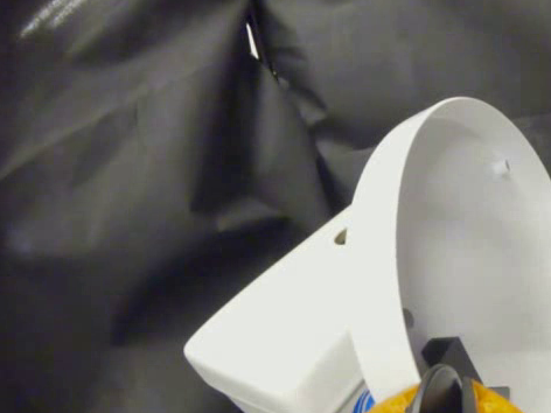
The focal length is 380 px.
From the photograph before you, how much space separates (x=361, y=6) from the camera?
49.4 centimetres

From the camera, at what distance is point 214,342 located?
231mm

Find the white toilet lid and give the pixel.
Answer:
(481, 242)

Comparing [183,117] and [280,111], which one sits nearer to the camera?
[183,117]

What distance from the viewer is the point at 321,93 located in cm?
56.2

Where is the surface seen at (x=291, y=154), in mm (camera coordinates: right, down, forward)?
(19, -80, 528)

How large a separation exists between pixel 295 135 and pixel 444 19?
282mm

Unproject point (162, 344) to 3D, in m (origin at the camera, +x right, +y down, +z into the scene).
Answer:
(-0.132, 0.151, 0.368)

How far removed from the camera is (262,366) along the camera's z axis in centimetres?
18.3

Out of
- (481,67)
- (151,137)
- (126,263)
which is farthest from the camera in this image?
(481,67)

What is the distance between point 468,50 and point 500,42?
4.7 centimetres

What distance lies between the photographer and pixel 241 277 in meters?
0.440

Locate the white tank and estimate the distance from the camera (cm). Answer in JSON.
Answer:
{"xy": [283, 347], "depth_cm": 19.3}

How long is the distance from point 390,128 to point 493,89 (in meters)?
0.164

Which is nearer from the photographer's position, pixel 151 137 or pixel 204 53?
pixel 151 137

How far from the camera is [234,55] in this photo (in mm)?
486

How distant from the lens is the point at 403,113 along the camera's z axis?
52.4 centimetres

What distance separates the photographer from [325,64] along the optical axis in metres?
0.544

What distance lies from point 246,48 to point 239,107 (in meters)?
0.113
